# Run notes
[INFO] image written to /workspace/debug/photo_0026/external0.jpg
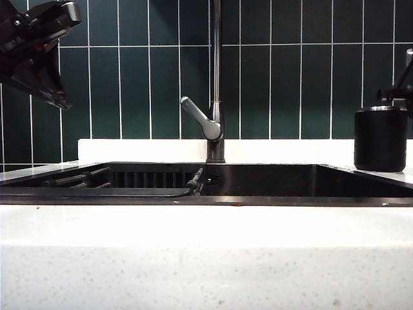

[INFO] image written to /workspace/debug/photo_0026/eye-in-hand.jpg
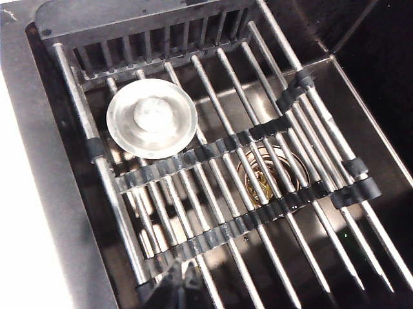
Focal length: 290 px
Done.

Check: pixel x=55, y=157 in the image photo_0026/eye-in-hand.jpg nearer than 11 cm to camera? no
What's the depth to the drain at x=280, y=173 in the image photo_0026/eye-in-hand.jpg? around 30.3 cm
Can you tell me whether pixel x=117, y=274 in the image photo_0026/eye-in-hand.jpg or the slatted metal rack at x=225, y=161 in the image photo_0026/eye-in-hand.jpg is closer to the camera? pixel x=117, y=274 in the image photo_0026/eye-in-hand.jpg
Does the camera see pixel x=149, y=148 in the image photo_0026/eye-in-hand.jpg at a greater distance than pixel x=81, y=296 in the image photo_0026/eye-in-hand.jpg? yes
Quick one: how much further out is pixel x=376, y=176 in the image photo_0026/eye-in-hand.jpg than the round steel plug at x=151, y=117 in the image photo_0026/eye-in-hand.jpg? around 18.8 cm
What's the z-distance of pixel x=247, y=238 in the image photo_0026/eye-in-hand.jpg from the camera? around 37.5 cm
